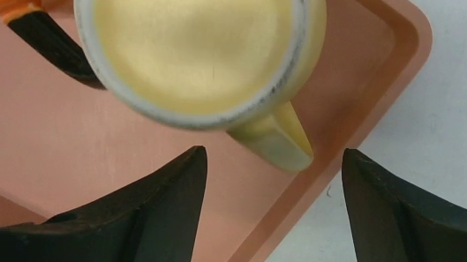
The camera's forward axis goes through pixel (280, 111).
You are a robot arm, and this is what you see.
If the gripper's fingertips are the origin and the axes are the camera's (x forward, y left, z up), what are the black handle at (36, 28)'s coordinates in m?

(-0.035, 0.078, 0.046)

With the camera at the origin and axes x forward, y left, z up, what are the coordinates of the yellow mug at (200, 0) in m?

(0.084, 0.019, 0.027)

